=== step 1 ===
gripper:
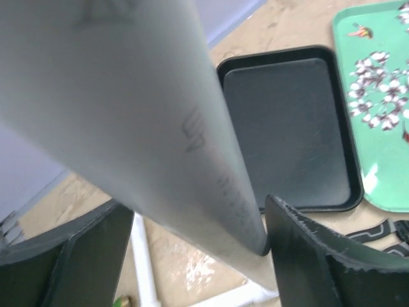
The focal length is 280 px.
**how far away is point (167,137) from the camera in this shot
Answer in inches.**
Depth: 2.7 in.

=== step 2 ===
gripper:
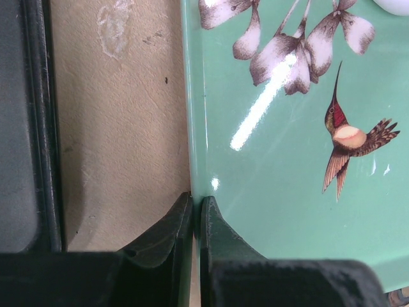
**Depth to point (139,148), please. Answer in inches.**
Close to 5.5 in.

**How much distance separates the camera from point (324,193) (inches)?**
Maybe 6.9 in.

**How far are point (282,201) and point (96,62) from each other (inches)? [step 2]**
Close to 5.0 in.

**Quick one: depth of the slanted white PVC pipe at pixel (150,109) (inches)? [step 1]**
Depth: 2.4 in.

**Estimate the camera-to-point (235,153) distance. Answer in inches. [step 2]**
Roughly 6.0 in.

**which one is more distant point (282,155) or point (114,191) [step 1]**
Point (282,155) is deeper.

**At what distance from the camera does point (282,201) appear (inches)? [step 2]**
6.6 in or so.

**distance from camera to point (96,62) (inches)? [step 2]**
Maybe 4.9 in.

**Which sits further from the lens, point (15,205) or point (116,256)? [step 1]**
Point (15,205) is more distant.

